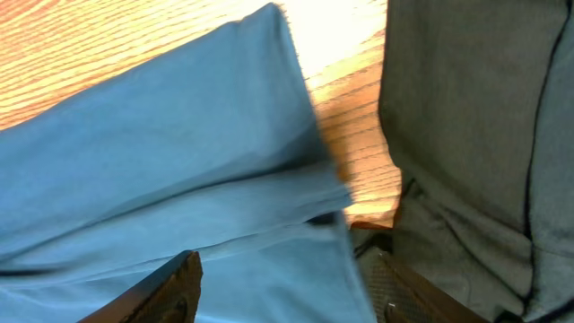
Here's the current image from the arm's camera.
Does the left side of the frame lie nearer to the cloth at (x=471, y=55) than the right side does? no
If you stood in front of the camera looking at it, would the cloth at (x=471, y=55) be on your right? no
